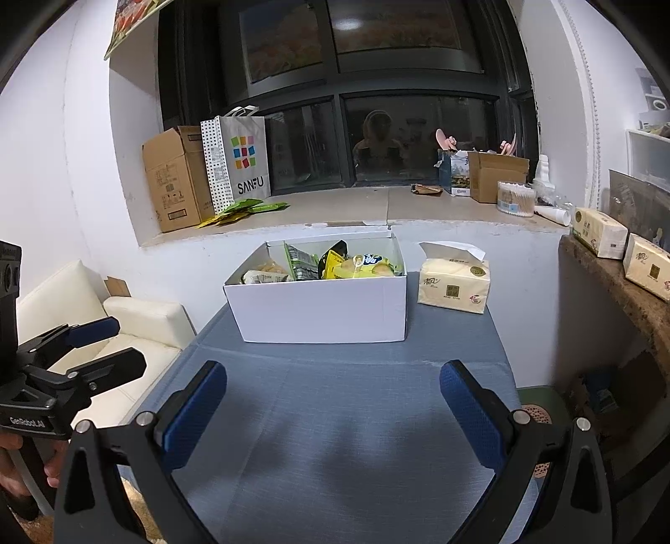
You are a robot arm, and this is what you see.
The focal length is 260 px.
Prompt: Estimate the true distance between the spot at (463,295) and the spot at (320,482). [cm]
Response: 37.8

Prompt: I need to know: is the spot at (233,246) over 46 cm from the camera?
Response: yes

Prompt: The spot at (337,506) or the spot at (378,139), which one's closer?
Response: spot at (337,506)

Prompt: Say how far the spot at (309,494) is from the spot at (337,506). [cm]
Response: 3.3

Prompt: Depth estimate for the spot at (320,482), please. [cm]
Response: 22.3

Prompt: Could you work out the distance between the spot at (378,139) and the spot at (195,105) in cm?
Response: 95.6

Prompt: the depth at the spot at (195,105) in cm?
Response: 94.2

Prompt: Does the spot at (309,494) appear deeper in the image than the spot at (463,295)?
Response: no

